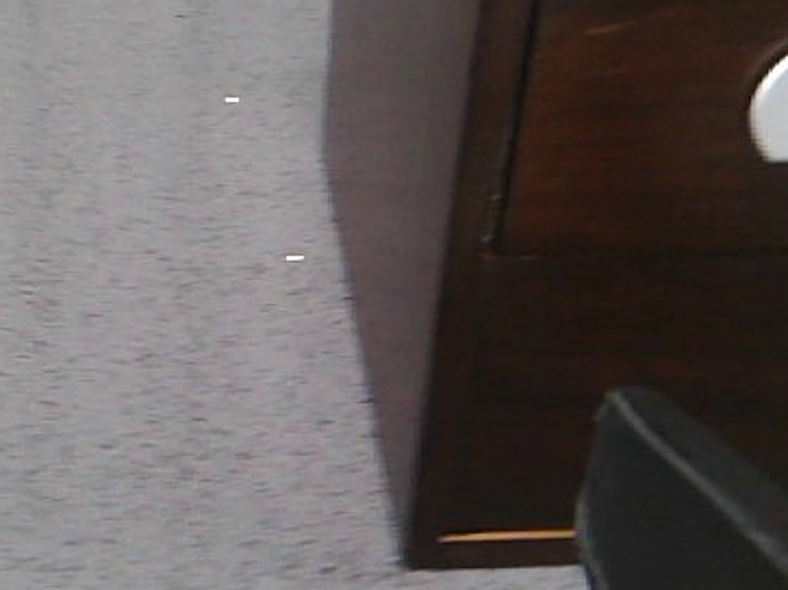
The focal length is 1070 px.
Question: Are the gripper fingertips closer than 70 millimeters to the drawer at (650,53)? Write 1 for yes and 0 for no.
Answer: 0

